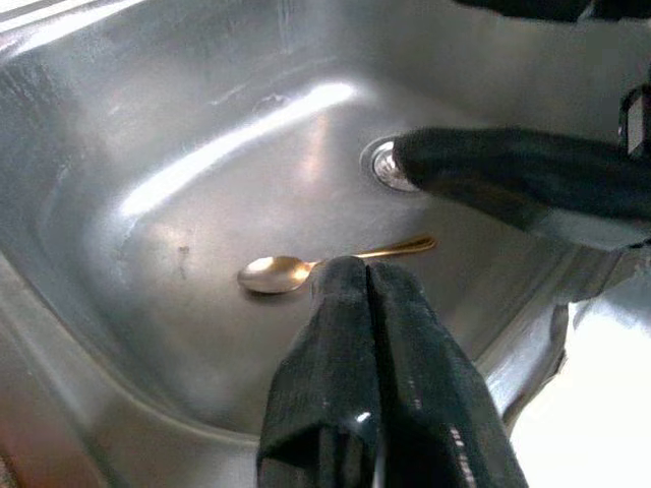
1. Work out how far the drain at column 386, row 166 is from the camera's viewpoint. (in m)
about 0.495m
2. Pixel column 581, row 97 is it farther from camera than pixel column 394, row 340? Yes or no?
yes
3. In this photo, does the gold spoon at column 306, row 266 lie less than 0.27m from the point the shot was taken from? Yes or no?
no
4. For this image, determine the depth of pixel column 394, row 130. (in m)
about 0.525m
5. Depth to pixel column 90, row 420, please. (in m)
about 0.145m
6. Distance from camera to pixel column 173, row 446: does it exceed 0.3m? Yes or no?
no
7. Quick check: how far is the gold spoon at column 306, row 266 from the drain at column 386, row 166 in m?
about 0.179m
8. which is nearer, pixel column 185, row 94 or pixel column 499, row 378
pixel column 499, row 378
